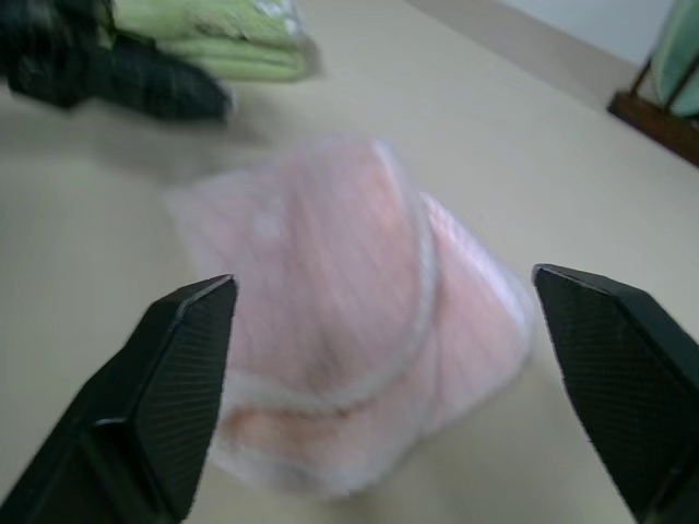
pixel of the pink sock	pink sock not visible
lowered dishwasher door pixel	not in this picture
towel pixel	(350, 296)
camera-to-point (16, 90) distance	0.208 m
